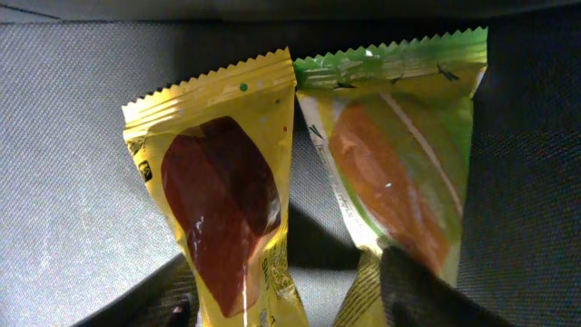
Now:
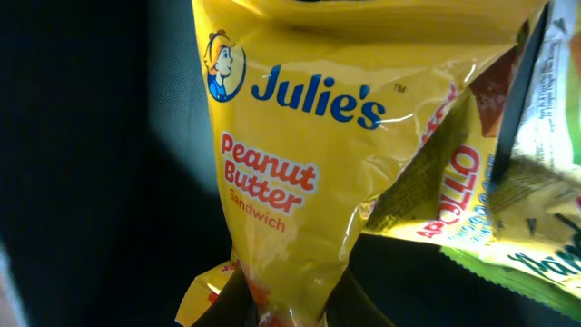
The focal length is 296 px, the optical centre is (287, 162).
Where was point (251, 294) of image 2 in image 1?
on the gripper
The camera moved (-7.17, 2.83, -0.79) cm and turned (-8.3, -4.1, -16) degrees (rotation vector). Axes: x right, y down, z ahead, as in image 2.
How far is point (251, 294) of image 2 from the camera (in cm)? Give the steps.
Same point in image 1: it moves with the camera, so can't triangulate
Depth ~ 6.8 cm
